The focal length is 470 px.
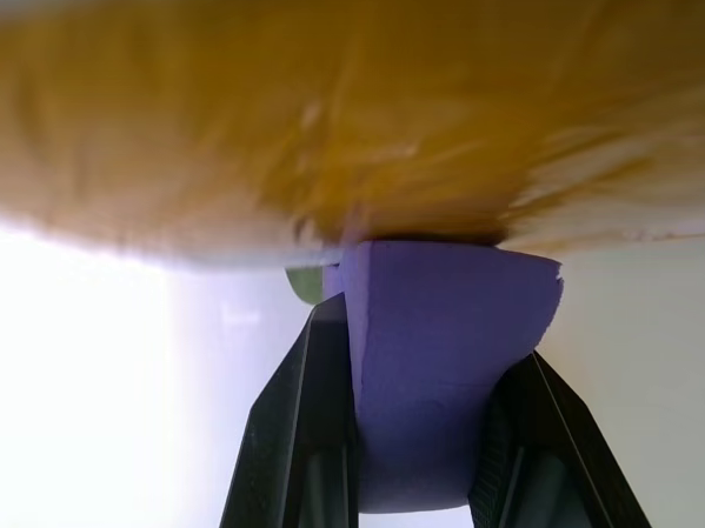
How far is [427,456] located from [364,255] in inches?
1.26

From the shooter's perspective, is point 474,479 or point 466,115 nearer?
point 466,115

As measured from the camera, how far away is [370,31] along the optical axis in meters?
0.039

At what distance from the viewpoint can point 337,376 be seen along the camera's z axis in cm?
6.5

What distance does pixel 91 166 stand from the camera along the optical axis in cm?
6.6

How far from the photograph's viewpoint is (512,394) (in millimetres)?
66

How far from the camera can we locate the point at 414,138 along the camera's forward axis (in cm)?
5.4

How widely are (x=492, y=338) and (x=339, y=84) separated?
0.129ft

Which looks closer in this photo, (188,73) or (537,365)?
(188,73)

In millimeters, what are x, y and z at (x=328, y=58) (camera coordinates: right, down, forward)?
(-2, -18, 42)

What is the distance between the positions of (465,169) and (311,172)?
20 millimetres

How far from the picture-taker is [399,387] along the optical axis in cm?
6.4

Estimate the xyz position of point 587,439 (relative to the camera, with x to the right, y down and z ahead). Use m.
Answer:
(0.031, 0.023, 0.061)

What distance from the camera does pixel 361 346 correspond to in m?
0.062

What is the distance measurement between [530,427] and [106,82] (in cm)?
6.5

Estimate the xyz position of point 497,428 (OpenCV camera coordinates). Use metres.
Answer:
(0.021, 0.023, 0.066)

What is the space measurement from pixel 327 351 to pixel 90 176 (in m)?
0.044

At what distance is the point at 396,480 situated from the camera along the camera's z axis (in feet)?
0.227

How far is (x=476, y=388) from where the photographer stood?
66 mm

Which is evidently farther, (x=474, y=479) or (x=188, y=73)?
(x=474, y=479)
